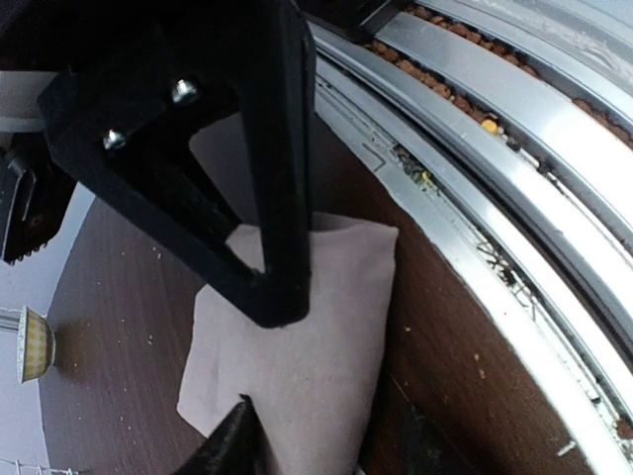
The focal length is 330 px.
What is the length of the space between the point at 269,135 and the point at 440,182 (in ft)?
0.285

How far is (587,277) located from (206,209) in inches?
4.54

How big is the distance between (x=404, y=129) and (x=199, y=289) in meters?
0.133

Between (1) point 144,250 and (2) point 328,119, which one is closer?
(2) point 328,119

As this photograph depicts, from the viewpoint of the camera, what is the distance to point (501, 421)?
7.9cm

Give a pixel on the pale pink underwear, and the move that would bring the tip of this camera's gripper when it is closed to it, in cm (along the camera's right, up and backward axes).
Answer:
(307, 376), offset (-0.6, 1.7, 0.8)

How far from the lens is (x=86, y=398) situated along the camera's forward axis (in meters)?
0.256

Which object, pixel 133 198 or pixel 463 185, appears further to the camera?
pixel 463 185

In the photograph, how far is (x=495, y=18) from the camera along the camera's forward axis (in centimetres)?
10.7

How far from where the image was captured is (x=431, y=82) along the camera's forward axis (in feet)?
0.411

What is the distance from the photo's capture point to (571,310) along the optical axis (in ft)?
0.286

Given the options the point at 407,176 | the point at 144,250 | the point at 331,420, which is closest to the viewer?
the point at 331,420

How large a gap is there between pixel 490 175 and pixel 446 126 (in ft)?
0.082

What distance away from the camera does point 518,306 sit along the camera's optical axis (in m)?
0.094

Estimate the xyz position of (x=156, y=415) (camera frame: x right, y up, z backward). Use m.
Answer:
(-0.107, -0.106, -0.173)

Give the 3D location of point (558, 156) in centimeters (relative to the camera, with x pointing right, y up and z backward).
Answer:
(7.5, 2.9, -8.7)

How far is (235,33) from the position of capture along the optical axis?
48 mm

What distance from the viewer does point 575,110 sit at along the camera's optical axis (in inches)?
3.35
